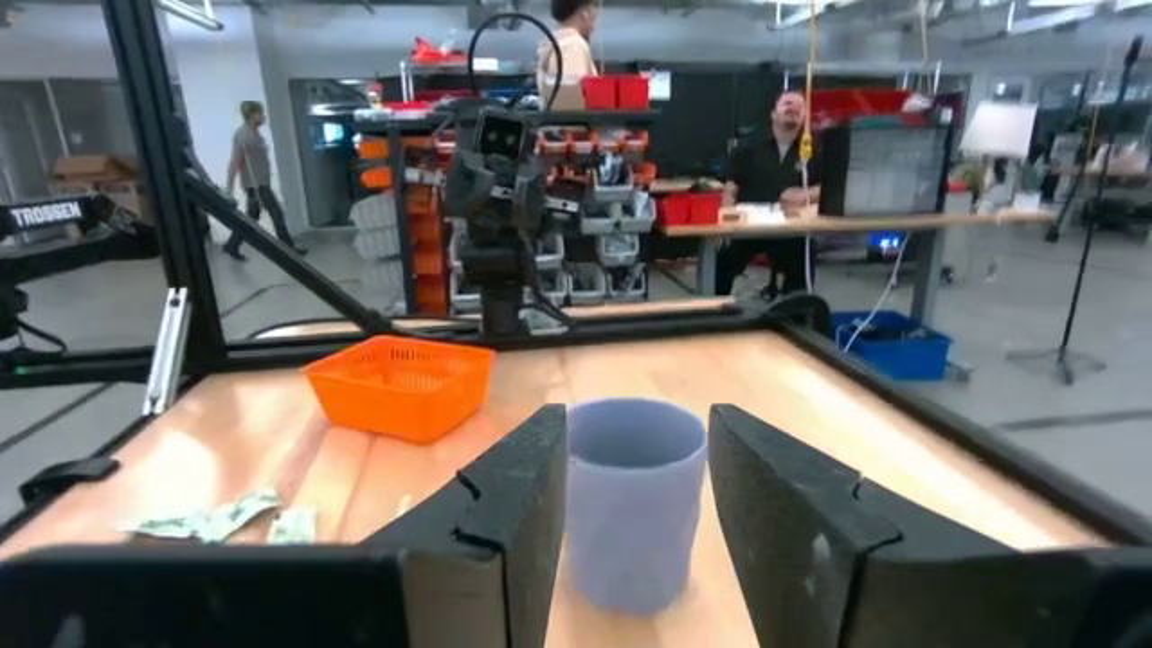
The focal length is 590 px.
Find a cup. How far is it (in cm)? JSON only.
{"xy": [638, 447], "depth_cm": 36.1}
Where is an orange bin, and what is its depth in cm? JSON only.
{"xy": [389, 369], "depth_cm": 62.0}
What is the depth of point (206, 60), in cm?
456.8
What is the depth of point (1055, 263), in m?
4.747
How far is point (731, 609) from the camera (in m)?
0.324
